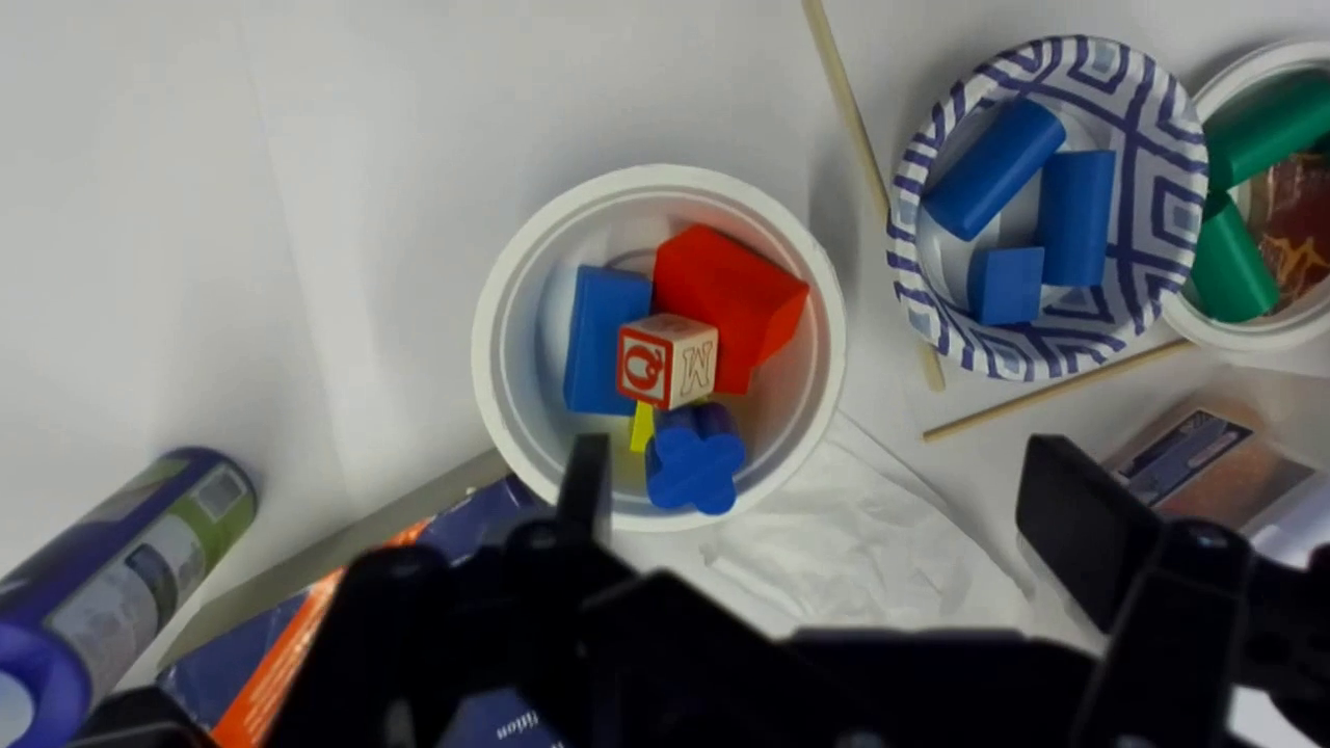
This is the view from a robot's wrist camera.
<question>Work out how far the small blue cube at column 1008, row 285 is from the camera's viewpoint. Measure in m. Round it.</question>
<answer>The distance from the camera to the small blue cube at column 1008, row 285 is 0.37 m.</answer>
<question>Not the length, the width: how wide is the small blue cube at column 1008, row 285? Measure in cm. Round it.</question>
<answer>The real-world width of the small blue cube at column 1008, row 285 is close to 3 cm.</answer>
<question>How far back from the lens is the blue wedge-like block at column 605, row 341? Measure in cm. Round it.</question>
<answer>In camera coordinates, the blue wedge-like block at column 605, row 341 has a depth of 34 cm.</answer>
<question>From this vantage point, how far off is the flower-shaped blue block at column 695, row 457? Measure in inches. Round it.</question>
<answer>From where the picture was taken, the flower-shaped blue block at column 695, row 457 is about 12 in away.</answer>
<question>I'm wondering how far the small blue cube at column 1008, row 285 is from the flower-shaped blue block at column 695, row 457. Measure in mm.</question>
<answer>distance from the flower-shaped blue block at column 695, row 457 to the small blue cube at column 1008, row 285 is roughly 185 mm</answer>
